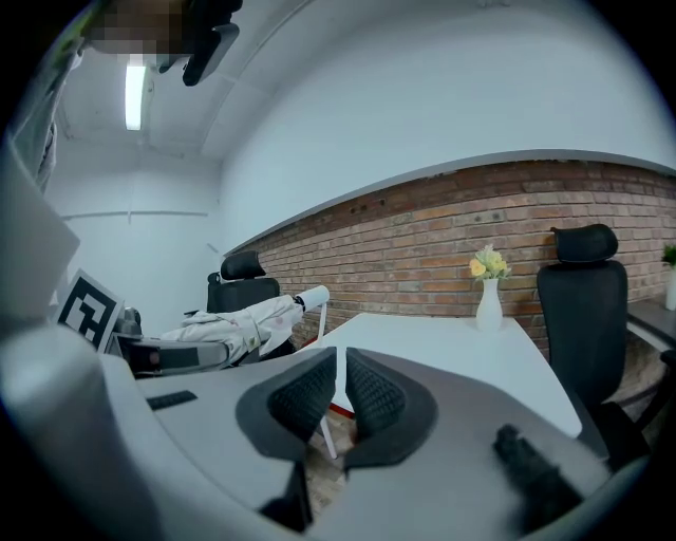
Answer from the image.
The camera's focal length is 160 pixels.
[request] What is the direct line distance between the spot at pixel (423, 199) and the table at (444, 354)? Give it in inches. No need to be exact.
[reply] 27
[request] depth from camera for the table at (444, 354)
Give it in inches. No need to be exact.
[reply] 17
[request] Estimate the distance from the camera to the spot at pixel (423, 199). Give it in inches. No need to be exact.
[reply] 28
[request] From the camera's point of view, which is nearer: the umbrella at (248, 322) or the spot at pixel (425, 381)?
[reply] spot at pixel (425, 381)
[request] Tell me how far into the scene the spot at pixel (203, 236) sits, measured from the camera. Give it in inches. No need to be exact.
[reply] 85
